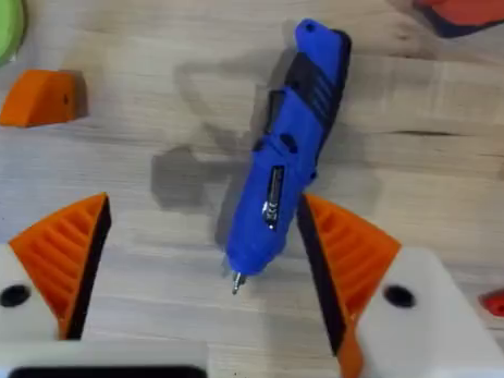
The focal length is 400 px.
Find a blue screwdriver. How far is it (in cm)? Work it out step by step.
Location: (304, 102)
Edge pixels: (243, 284), (328, 28)
Apparent span = sqrt((328 - 243)^2 + (284 - 28)^2) = 270 px
Real span: about 21.4 cm
Depth = focal length * real span / apparent span = 400 * 21.4 / 270 = 31.7 cm
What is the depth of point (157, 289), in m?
0.376
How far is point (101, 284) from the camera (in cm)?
37.7
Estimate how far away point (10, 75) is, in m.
0.337
